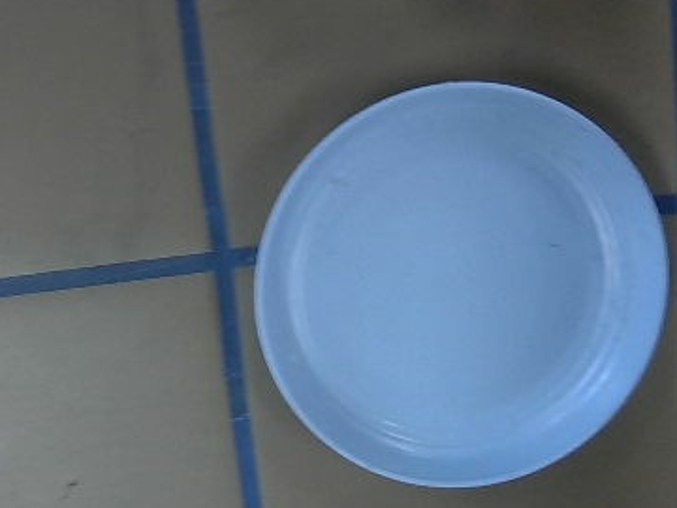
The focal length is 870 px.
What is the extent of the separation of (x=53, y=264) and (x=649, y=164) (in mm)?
308

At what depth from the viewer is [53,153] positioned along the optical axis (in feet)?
1.427

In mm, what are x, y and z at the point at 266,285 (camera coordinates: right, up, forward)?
(-36, -16, 436)

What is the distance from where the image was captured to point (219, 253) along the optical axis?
0.446 metres

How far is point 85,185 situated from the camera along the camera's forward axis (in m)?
0.438

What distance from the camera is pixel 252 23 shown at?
432 millimetres

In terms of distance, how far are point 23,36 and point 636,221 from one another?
12.47 inches

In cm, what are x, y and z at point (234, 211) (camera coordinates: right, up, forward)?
(-5.3, 2.2, 44.3)

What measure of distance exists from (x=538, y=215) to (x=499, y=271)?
3.5 centimetres

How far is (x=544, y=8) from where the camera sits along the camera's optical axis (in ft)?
1.433

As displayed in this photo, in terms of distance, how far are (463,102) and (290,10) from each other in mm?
96

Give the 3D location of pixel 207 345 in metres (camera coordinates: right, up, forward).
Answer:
(-0.068, -0.048, 0.451)

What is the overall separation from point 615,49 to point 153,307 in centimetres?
26.7

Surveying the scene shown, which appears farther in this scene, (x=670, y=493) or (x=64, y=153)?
(x=670, y=493)

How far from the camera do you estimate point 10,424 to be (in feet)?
1.483

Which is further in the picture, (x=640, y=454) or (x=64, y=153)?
(x=640, y=454)

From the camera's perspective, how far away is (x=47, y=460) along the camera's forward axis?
455 millimetres

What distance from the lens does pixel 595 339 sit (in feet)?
1.490

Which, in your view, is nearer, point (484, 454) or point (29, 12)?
point (29, 12)

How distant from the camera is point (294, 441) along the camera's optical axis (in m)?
0.460

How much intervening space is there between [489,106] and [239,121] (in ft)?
0.406
